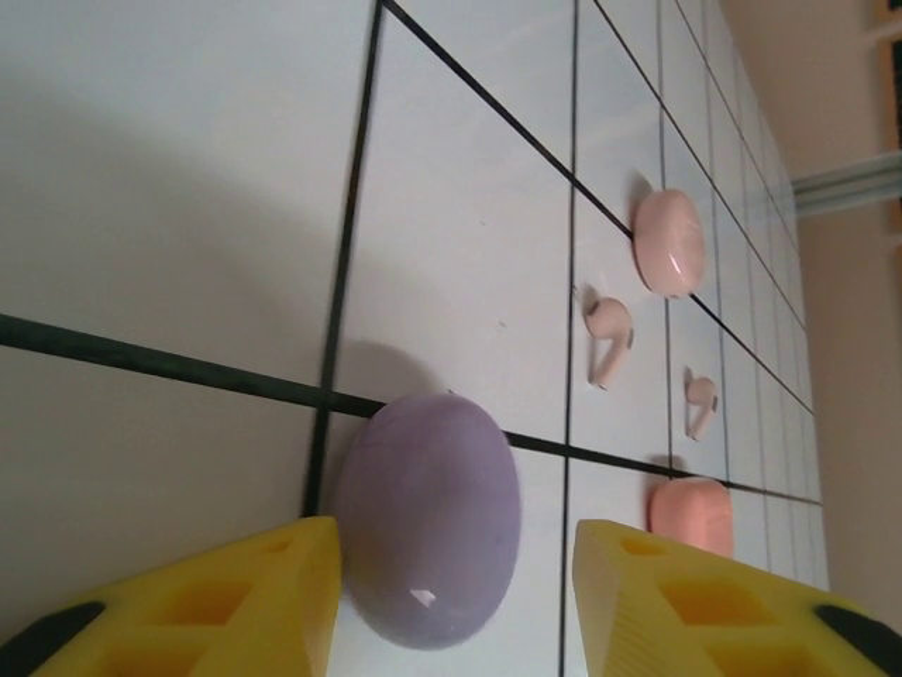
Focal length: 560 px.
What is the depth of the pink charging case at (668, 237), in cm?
24.8
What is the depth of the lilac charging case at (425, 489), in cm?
10.0
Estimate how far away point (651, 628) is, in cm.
6.1
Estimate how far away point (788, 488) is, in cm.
48.0
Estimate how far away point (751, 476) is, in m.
0.38
